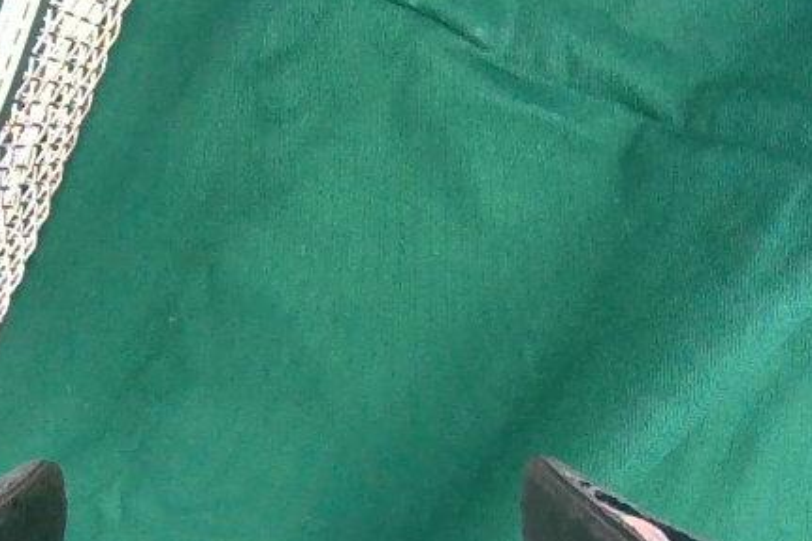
Query: Measure how far the cloth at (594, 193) is from the gripper's fingertips. Report lengths in cm.
Result: 11.8cm
